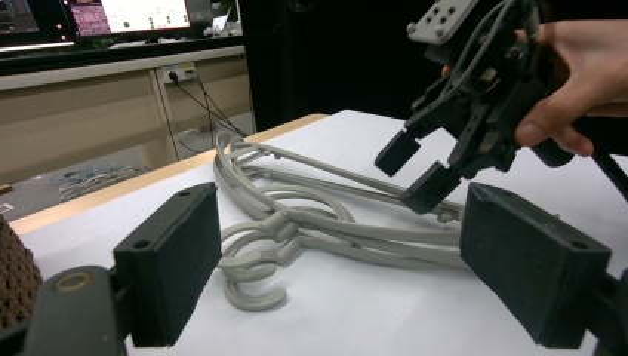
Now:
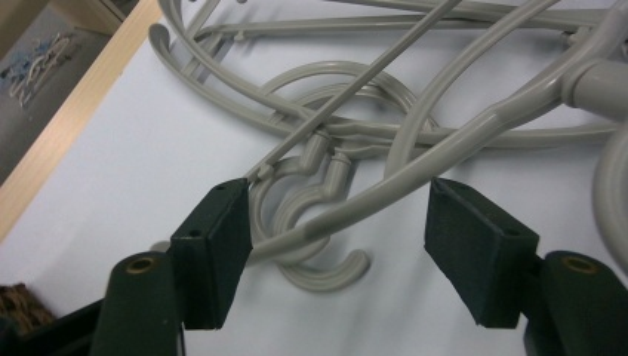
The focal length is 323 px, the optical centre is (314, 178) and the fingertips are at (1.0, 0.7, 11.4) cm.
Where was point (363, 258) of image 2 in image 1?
[283, 293]
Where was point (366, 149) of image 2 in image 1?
[313, 238]
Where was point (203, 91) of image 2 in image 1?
[231, 193]
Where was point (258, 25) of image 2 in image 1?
[279, 172]
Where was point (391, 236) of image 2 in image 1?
[309, 284]
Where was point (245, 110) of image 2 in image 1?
[251, 207]
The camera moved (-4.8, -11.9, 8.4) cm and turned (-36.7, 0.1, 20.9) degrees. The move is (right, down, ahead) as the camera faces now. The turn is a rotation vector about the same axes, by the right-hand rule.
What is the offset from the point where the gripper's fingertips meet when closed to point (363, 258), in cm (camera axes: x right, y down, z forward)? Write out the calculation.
Match in image 1: (283, 293)
Lens distortion: small
With the camera's turn undone = (283, 293) rotated by (36.7, -0.1, -20.9) degrees = (287, 87)
Disparity in y = 87 - 258 = -171 px
Pixels from centre = 87 - 178 = -91 px
Depth = (focal length * move down - pixels from centre * move ahead) / disparity = (323 * (-11.9) - (-91) * 8.4) / (-171) = (-3843.7 - (-764.4)) / (-171) = -3079.3 / (-171) = 18.0 cm
Right of the camera = (x - centre x) * depth / focal length = (363 - 314) * 18.0 / 323 = 2.7 cm
Down from the camera = (y - centre y) * depth / focal length = (258 - 178) * 18.0 / 323 = 4.5 cm
Offset = (right, down, depth) - fingertips = (2.7, 4.5, 18.0) - (1.0, 0.7, 11.4) = (1.7, 3.8, 6.6) cm
Between the fingers? no
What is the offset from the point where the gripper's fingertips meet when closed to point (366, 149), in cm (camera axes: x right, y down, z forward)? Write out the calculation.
Match in image 1: (313, 238)
Lens distortion: small
With the camera's turn undone = (313, 238) rotated by (36.7, -0.1, -20.9) degrees = (295, 20)
Disparity in y = 20 - 149 = -129 px
Pixels from centre = 20 - 178 = -158 px
Depth = (focal length * move down - pixels from centre * move ahead) / disparity = (323 * (-11.9) - (-158) * 8.4) / (-129) = (-3843.7 - (-1327.2)) / (-129) = -2516.5 / (-129) = 19.5 cm
Right of the camera = (x - centre x) * depth / focal length = (366 - 314) * 19.5 / 323 = 3.1 cm
Down from the camera = (y - centre y) * depth / focal length = (149 - 178) * 19.5 / 323 = -1.8 cm
Offset = (right, down, depth) - fingertips = (3.1, -1.8, 19.5) - (1.0, 0.7, 11.4) = (2.1, -2.5, 8.1) cm
Between the fingers? no
